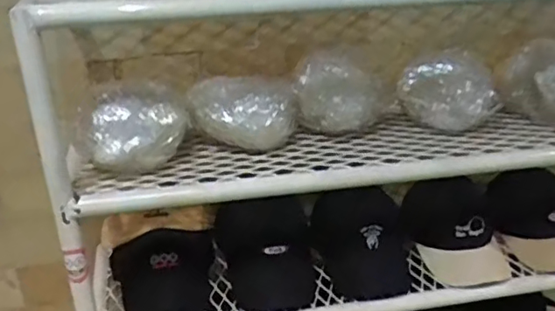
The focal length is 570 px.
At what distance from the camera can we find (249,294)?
42.49 inches

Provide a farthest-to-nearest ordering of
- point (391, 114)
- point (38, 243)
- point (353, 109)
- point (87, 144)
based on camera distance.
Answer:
point (38, 243)
point (391, 114)
point (353, 109)
point (87, 144)

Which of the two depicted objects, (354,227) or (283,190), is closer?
(283,190)

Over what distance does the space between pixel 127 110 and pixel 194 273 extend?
1.150ft

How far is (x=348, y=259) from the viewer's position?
109.2 cm

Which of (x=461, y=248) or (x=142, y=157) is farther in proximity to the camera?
(x=461, y=248)

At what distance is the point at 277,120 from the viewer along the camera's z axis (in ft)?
2.807

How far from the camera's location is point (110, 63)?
38.57 inches

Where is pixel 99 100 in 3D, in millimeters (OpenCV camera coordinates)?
(-250, -77, 797)

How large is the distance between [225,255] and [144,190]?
31.7cm

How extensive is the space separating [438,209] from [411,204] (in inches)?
2.05

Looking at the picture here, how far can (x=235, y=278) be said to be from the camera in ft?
3.530

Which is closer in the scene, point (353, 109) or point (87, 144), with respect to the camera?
point (87, 144)

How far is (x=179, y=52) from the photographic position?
0.970m

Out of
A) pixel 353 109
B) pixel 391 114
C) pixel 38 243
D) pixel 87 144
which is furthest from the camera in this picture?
pixel 38 243

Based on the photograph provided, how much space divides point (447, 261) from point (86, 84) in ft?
2.360

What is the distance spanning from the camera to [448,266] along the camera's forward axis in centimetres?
103.3

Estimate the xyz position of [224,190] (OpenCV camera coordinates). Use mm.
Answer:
(-78, 52, 834)

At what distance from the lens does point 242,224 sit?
1050 millimetres

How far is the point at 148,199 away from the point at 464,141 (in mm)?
525

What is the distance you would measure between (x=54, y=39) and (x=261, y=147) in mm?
374

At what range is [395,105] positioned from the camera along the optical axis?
0.999m

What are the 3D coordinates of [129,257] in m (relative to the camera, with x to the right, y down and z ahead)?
(-0.248, 0.170, 0.949)
